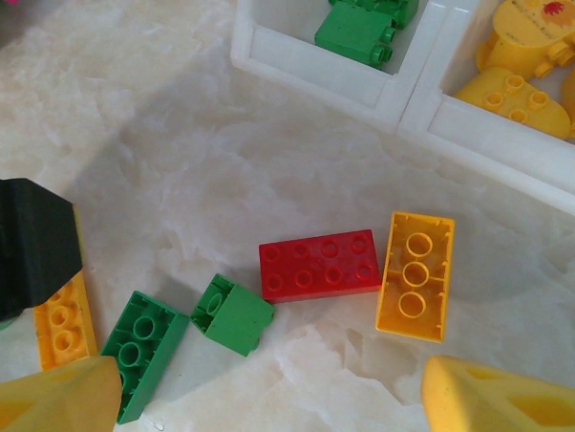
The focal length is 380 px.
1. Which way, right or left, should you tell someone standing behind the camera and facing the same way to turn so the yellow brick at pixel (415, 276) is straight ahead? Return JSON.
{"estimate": "right"}
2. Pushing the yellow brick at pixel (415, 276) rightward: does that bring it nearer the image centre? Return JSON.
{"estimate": "no"}
